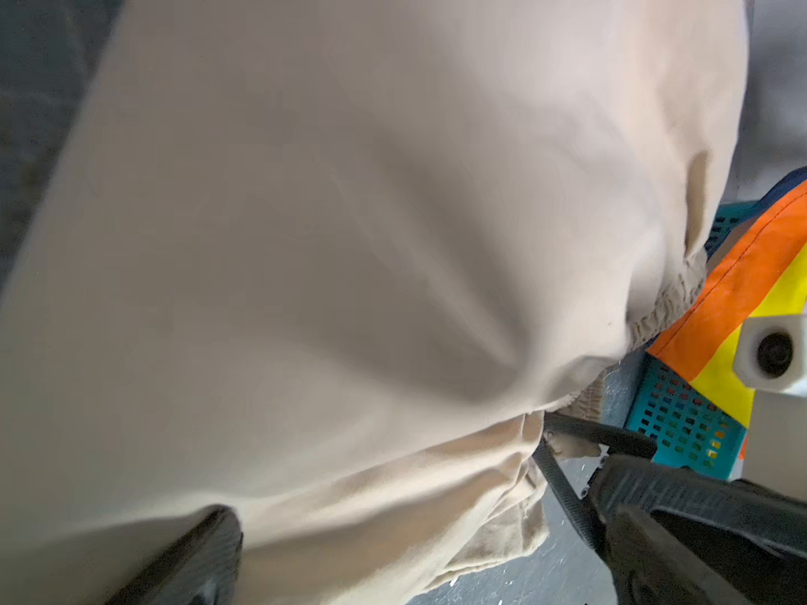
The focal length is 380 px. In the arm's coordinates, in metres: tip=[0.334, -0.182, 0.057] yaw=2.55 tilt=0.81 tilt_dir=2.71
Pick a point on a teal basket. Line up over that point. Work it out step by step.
Teal basket: at (682, 422)
Going straight down, the gripper lands at: (353, 482)
Offset right in the picture ≈ 0.401 m
Offset up in the picture ≈ -0.157 m (measured parallel to the ground, though from here the point appears above the landing spot)
Picture right, in the arm's axes = (cos(yaw), sin(yaw)) = (cos(2.55), sin(2.55)) = (-0.830, 0.558)
Picture up, in the arm's axes = (-sin(yaw), cos(yaw)) = (-0.558, -0.830)
Move = offset right × picture right + offset up × picture up = 0.401 × (-0.830, 0.558) + (-0.157) × (-0.558, -0.830) = (-0.245, 0.354) m
Target = tip + move = (0.334, -0.182) + (-0.245, 0.354) = (0.089, 0.172) m
Distance to move = √((-0.245)² + 0.354²) = 0.431 m
Lined up to begin with (within 0.02 m)? 0.431 ≥ 0.02, so no
